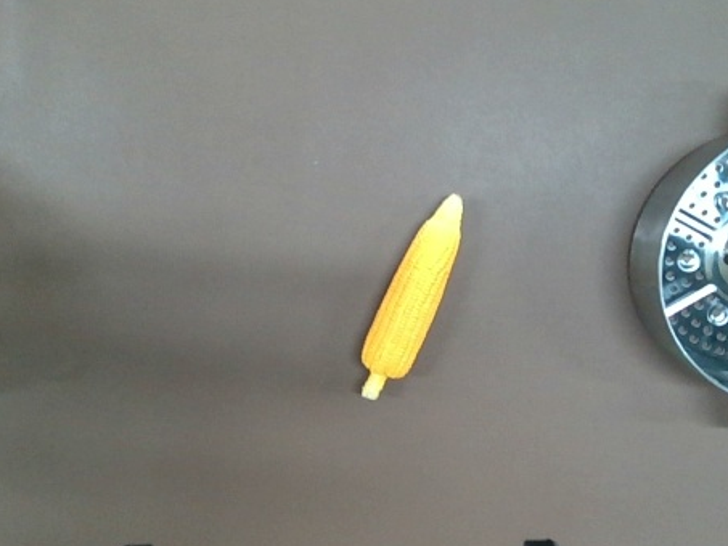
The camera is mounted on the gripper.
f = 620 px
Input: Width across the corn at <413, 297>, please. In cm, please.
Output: 4.9 cm
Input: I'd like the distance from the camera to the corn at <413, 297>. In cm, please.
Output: 56.9 cm
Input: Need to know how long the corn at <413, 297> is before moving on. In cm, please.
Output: 21.0 cm
